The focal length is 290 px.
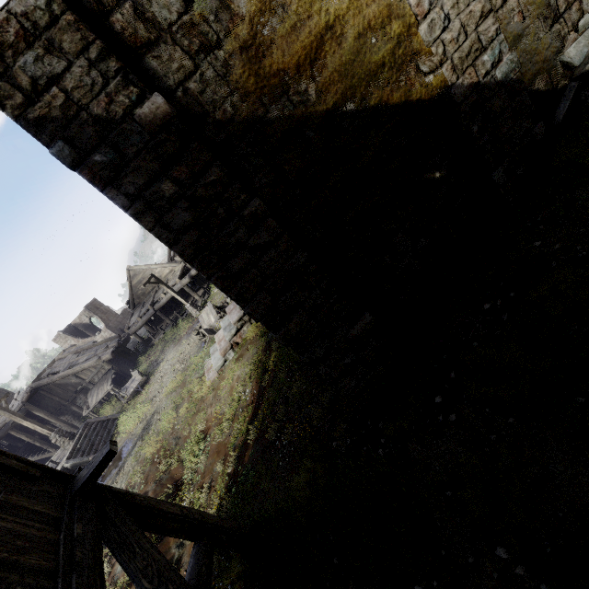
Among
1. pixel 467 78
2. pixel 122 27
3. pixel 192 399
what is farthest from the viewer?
pixel 192 399

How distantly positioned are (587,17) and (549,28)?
97 centimetres

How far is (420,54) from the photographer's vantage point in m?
4.48

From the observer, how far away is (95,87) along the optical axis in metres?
3.32

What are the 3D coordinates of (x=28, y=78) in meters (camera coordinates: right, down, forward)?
(-2.84, -2.30, 3.14)

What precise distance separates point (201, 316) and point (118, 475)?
9440 millimetres

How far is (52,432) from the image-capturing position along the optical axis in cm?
1811

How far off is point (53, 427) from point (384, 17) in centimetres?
3523

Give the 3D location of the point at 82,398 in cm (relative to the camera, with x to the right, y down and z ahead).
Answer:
(-1904, 929, 2644)

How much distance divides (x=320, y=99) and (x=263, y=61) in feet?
3.01

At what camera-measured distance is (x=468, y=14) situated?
4.42 metres

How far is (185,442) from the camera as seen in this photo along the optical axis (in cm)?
1239

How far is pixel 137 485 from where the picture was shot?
11.8m

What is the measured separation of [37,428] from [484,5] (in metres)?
25.8

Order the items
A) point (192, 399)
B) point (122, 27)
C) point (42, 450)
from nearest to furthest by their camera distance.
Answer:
point (122, 27)
point (192, 399)
point (42, 450)

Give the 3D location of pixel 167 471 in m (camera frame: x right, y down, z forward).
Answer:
(-5.05, 7.02, 11.67)

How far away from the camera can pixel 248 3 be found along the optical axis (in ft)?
12.4

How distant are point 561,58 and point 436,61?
3.18 meters

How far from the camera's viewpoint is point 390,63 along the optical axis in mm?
4500

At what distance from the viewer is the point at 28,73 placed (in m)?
3.12

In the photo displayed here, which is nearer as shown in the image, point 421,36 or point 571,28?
point 421,36

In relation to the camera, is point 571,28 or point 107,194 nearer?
point 107,194

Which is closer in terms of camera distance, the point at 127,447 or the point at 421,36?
the point at 421,36
